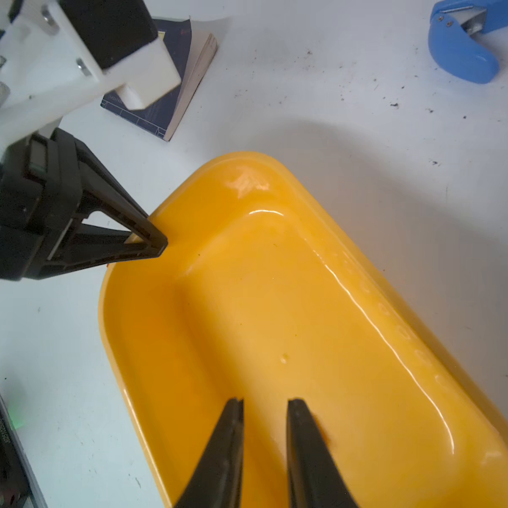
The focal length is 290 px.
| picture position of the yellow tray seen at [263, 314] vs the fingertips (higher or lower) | higher |
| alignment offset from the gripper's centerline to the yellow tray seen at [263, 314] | right: 3 mm, then down: 56 mm |
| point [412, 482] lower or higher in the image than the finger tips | lower |
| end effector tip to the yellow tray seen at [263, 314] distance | 134 mm |
